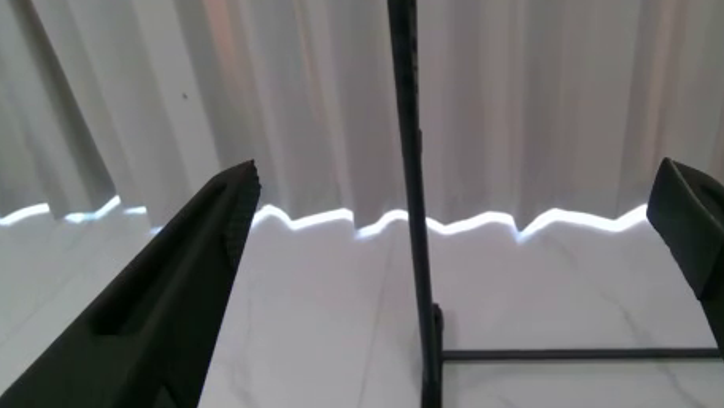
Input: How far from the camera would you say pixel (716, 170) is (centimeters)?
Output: 118.1 centimeters
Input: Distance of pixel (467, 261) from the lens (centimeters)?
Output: 120.8 centimeters
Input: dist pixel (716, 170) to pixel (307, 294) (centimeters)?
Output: 103.3 centimeters
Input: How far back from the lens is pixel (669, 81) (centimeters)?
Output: 111.7 centimeters
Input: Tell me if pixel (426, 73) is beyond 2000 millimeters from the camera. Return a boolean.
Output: false
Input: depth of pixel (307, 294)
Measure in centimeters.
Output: 117.9 centimeters
